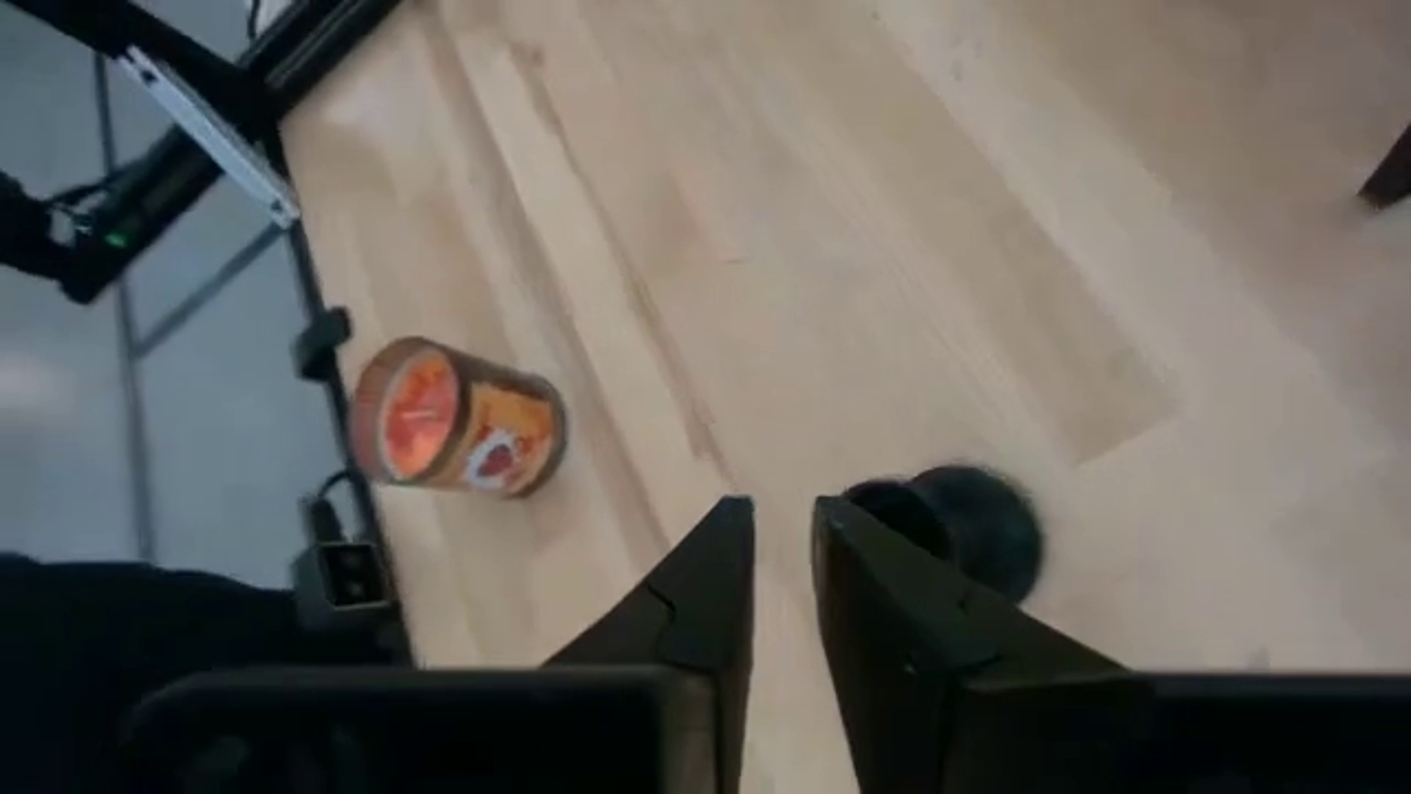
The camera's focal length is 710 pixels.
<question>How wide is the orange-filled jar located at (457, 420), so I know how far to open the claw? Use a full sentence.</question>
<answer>A gripper closing on the orange-filled jar located at (457, 420) needs an opening of about 7 cm.</answer>
